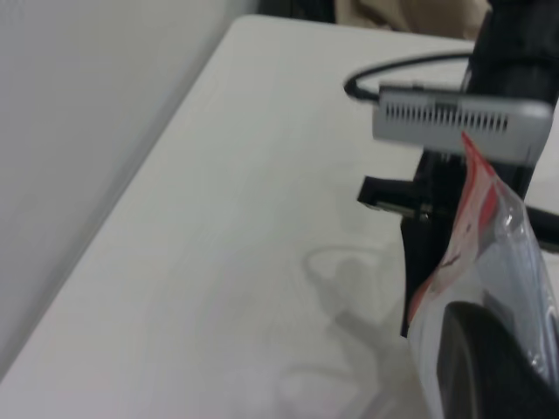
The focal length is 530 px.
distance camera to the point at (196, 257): 45.1cm.
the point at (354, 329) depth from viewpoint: 40.5cm.
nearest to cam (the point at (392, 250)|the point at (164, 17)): The point at (392, 250).
